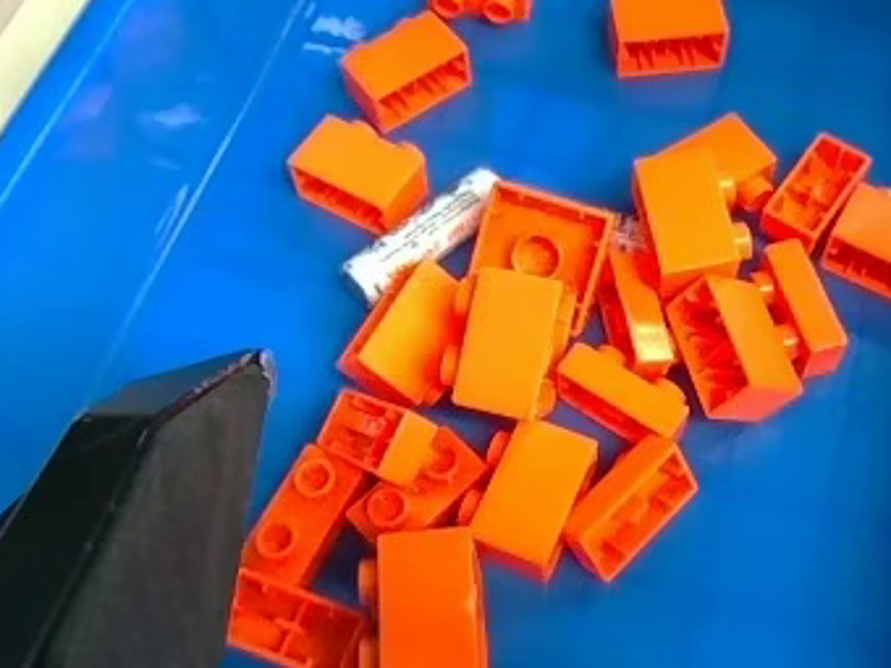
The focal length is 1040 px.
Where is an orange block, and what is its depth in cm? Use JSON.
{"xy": [412, 69], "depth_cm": 27.5}
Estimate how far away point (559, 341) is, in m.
0.232
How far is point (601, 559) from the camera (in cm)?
21.8
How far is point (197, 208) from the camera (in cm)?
26.9
